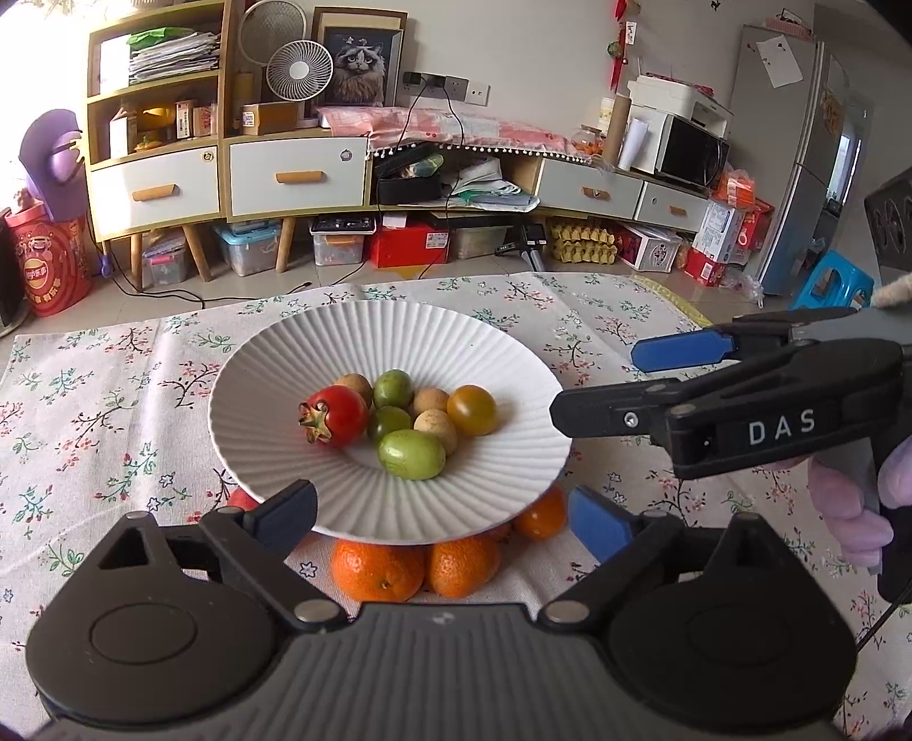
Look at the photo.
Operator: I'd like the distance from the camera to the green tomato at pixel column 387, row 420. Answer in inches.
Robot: That's 9.5 in.
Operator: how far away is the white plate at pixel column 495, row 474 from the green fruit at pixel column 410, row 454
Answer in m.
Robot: About 0.047 m, straight-line.
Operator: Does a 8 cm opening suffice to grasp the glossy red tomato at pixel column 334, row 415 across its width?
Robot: Yes
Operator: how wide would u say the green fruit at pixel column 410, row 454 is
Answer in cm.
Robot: I'd say 3.5 cm.
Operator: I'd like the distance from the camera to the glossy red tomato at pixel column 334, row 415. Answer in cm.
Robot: Approximately 22.1 cm.
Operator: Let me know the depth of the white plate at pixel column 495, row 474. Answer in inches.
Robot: 8.7 in.
